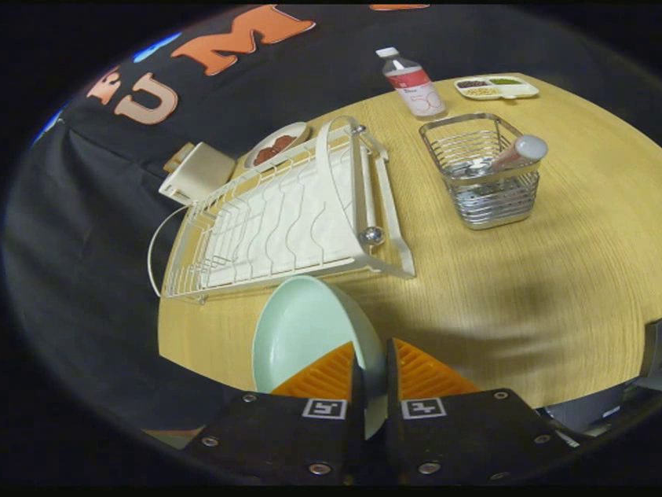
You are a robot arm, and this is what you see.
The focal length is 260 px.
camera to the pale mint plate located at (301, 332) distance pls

It's roughly 21.9 cm from the lens.

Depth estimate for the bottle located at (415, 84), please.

Somewhere near 29.2 cm.

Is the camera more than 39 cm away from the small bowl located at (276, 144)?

yes

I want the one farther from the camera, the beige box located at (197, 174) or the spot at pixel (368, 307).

the beige box located at (197, 174)

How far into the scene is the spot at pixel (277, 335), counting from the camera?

Estimated at 23.8 cm.

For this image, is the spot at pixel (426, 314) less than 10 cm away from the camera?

no

